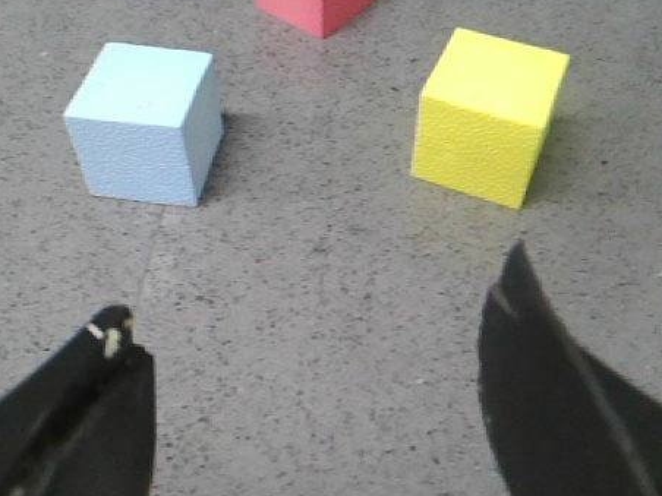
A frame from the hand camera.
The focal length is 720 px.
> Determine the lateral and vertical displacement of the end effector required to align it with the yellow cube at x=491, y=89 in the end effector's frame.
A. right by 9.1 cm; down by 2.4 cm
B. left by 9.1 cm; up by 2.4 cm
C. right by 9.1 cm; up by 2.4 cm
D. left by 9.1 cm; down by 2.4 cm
A
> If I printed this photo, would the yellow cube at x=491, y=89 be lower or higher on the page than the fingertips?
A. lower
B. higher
B
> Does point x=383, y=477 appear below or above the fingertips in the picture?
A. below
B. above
A
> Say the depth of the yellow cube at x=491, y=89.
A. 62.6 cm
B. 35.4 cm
B
